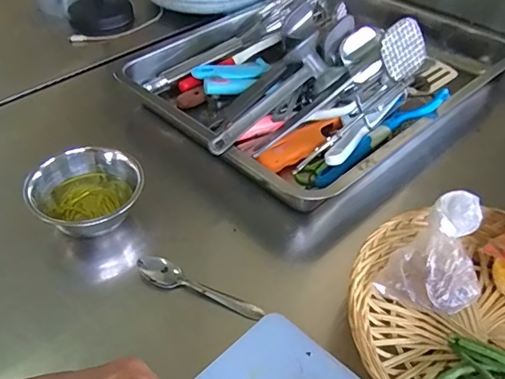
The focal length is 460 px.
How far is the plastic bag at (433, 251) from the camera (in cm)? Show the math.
Edge pixels: (449, 192), (449, 315)
Physical size ≈ 9.8 cm
Size in the image = 315 − 192 = 123 px
Depth = focal length × physical size ÷ size in the image = 460 × 9.8 ÷ 123 = 36.7 cm
